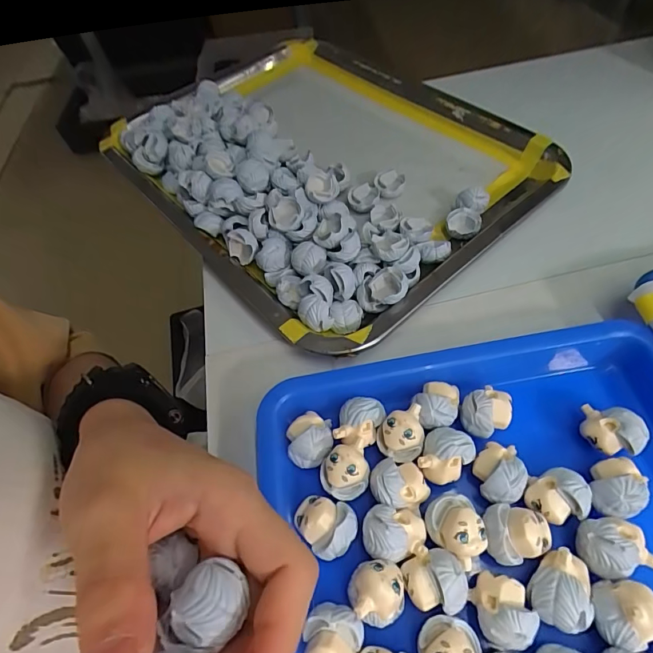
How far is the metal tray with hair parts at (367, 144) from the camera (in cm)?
35.8
